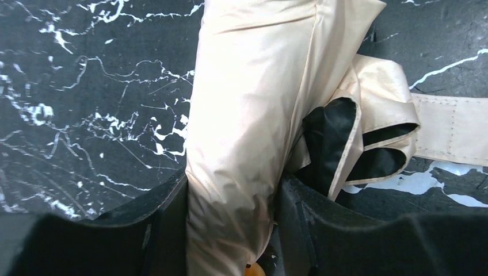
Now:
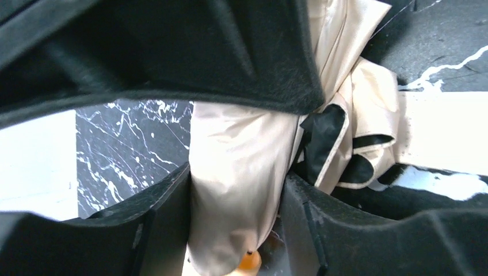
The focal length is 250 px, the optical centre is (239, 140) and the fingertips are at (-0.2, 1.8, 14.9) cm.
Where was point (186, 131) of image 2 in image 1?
[147, 149]
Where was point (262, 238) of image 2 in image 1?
[261, 248]
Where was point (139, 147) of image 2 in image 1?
[82, 170]
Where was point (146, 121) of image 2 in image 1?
[92, 139]
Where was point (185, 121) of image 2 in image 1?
[145, 138]
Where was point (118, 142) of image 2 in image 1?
[50, 165]
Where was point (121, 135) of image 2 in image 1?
[54, 158]
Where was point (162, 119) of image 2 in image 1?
[115, 137]
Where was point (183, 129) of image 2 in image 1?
[144, 147]
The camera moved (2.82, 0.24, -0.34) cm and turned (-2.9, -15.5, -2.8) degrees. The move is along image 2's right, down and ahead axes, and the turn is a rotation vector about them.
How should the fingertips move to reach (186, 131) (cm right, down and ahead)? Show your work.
Match in image 1: (147, 149)
Lens distortion: small
With the camera's turn undone = (147, 149) rotated by (2.9, 15.5, 2.8) degrees = (218, 133)
Disparity in x = 218 - 186 = 32 px
Pixels from centre = 218 - 239 = -21 px
Depth = (focal length * move right - pixels from centre * move ahead) / disparity = (250 * 2.82 - (-21) * (-0.34)) / 32 = (705 - 7.14) / 32 = 697.86 / 32 = 21.8 cm
Right of the camera = (x - centre x) * depth / focal length = (186 - 239) * 21.8 / 250 = -4.6 cm
Down from the camera = (y - centre y) * depth / focal length = (131 - 140) * 21.8 / 250 = -0.8 cm
From the fingertips = (right, down, depth) - fingertips = (-4.6, -0.8, 21.8) - (-0.2, 1.8, 14.9) = (-4.4, -2.6, 6.9) cm
Between the fingers? no
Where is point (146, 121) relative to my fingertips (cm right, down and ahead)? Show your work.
Match in image 1: (92, 139)
Lens distortion: small
With the camera's turn undone = (92, 139) rotated by (2.9, 15.5, 2.8) degrees = (172, 122)
Disparity in x = 172 - 146 = 26 px
Pixels from centre = 172 - 239 = -67 px
Depth = (focal length * move right - pixels from centre * move ahead) / disparity = (250 * 2.82 - (-67) * (-0.34)) / 26 = (705 - 22.78) / 26 = 682.22 / 26 = 26.2 cm
Right of the camera = (x - centre x) * depth / focal length = (146 - 239) * 26.2 / 250 = -9.7 cm
Down from the camera = (y - centre y) * depth / focal length = (121 - 140) * 26.2 / 250 = -2.0 cm
From the fingertips = (right, down, depth) - fingertips = (-9.7, -2.0, 26.2) - (-0.2, 1.8, 14.9) = (-9.5, -3.8, 11.3) cm
Between the fingers? no
